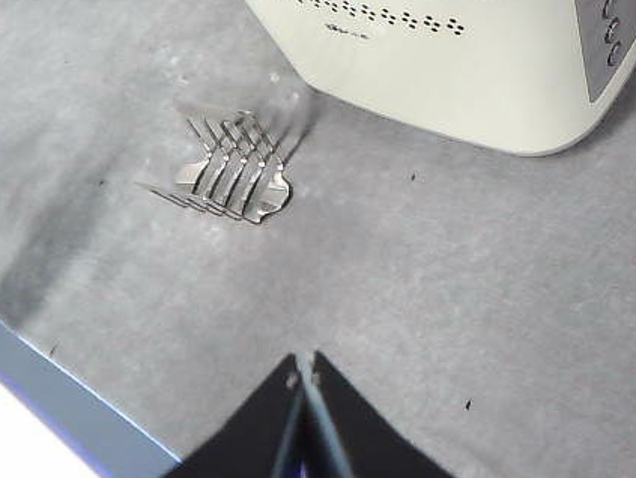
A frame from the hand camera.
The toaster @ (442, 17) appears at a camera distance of 33 centimetres.
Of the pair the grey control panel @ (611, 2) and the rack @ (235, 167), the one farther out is the rack.
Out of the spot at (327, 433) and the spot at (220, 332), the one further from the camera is the spot at (220, 332).
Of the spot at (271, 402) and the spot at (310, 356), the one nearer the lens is the spot at (271, 402).
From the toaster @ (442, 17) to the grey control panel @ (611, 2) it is 9 centimetres.
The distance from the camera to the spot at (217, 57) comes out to 61 centimetres.
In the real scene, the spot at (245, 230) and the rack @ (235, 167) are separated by 6 centimetres, point to point.
